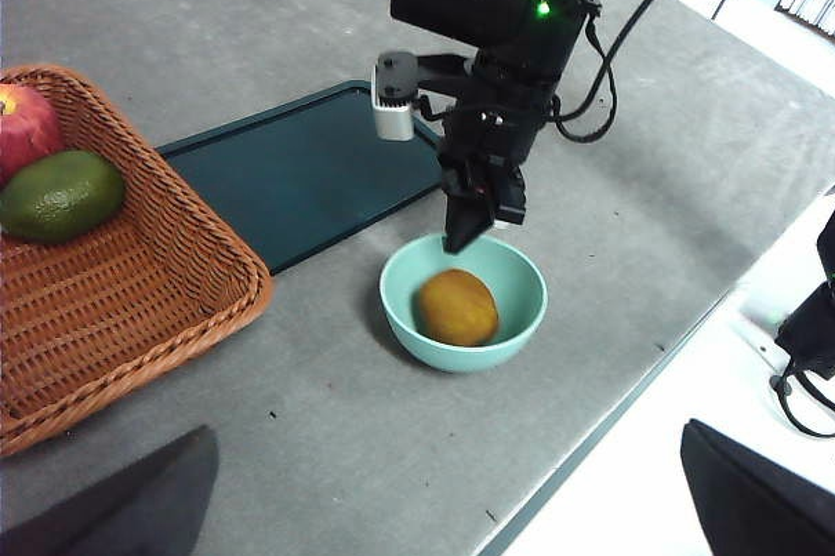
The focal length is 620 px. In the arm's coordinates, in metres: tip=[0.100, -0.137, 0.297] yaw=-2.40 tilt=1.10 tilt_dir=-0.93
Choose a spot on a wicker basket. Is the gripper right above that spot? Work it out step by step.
Wicker basket: pixel (97, 301)
Spot straight below the gripper: below the picture
Gap right in the picture ≈ -0.197 m
Gap up in the picture ≈ 0.223 m
Picture right, in the arm's axes = (cos(yaw), sin(yaw)) = (cos(-2.40), sin(-2.40)) = (-0.737, -0.675)
Picture up, in the arm's axes = (-sin(yaw), cos(yaw)) = (0.675, -0.737)
Move = gap right × picture right + gap up × picture up = -0.197 × (-0.737, -0.675) + 0.223 × (0.675, -0.737) = (0.296, -0.031) m
Goal = tip + move = (0.100, -0.137) + (0.296, -0.031) = (0.396, -0.168) m
Distance to move = √(0.296² + (-0.031)²) = 0.298 m
Lined up (within 0.02 m)? 0.298 ≥ 0.02, so no
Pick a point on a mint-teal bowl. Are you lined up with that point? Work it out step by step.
Mint-teal bowl: pixel (395, 301)
Spot straight below the gripper: below the picture
Gap right in the picture ≈ 0.004 m
Gap up in the picture ≈ 0.242 m
Picture right, in the arm's axes = (cos(yaw), sin(yaw)) = (cos(-2.40), sin(-2.40)) = (-0.737, -0.675)
Picture up, in the arm's axes = (-sin(yaw), cos(yaw)) = (0.675, -0.737)
Move = gap right × picture right + gap up × picture up = 0.004 × (-0.737, -0.675) + 0.242 × (0.675, -0.737) = (0.160, -0.181) m
Goal = tip + move = (0.100, -0.137) + (0.160, -0.181) = (0.260, -0.318) m
Distance to move = √(0.160² + (-0.181)²) = 0.242 m
Lined up (within 0.02 m)? 0.242 ≥ 0.02, so no
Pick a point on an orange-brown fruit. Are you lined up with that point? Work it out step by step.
Orange-brown fruit: pixel (457, 306)
Spot straight below the gripper: below the picture
Gap right in the picture ≈ 0.048 m
Gap up in the picture ≈ 0.236 m
Picture right, in the arm's axes = (cos(yaw), sin(yaw)) = (cos(-2.40), sin(-2.40)) = (-0.737, -0.675)
Picture up, in the arm's axes = (-sin(yaw), cos(yaw)) = (0.675, -0.737)
Move = gap right × picture right + gap up × picture up = 0.048 × (-0.737, -0.675) + 0.236 × (0.675, -0.737) = (0.124, -0.206) m
Goal = tip + move = (0.100, -0.137) + (0.124, -0.206) = (0.224, -0.343) m
Distance to move = √(0.124² + (-0.206)²) = 0.240 m
Lined up (within 0.02 m)? 0.240 ≥ 0.02, so no
